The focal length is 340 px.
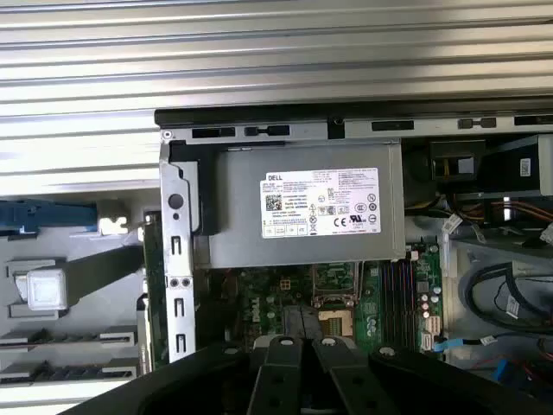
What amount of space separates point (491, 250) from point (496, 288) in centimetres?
11.2

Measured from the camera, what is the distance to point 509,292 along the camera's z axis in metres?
0.380

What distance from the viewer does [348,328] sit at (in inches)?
14.45

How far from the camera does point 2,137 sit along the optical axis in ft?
1.231

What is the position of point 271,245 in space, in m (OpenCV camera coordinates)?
(-0.004, 0.022, 0.224)

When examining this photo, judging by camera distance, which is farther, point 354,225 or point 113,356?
point 113,356

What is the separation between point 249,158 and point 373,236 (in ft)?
0.315

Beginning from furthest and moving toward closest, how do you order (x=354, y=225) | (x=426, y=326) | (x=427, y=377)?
(x=426, y=326)
(x=354, y=225)
(x=427, y=377)

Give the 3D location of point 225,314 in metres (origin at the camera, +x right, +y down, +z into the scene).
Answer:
(-0.038, 0.074, 0.246)

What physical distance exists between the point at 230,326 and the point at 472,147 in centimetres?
20.3

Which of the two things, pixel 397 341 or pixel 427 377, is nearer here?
pixel 427 377

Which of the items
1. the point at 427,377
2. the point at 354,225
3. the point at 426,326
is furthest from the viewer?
the point at 426,326

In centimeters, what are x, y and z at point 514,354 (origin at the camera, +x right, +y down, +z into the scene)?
(26.9, 16.2, 38.2)

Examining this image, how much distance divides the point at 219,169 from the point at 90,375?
0.951 ft

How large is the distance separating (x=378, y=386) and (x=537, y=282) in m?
0.398

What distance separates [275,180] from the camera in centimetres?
22.3

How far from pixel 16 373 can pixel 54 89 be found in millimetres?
306

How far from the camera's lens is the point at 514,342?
1.249 feet

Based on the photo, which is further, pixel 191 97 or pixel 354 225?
pixel 191 97

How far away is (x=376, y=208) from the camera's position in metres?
0.224

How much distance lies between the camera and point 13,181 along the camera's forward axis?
1.234ft

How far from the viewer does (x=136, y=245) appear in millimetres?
370

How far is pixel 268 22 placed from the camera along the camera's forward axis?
0.375m
